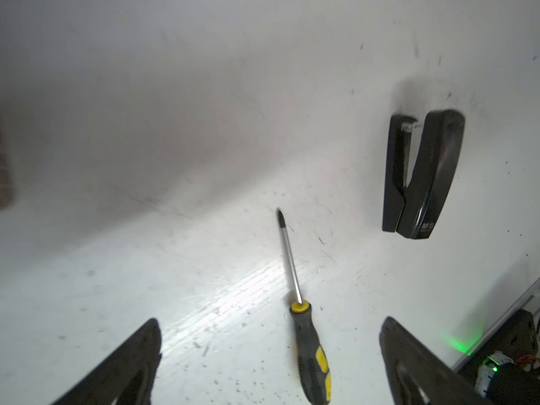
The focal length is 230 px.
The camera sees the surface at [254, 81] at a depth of 6.5 in.
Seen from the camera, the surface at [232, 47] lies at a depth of 6.2 in.
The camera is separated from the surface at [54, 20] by 4.9 in.
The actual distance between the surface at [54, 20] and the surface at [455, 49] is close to 12.9 in.
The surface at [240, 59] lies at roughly 6.3 in from the camera.
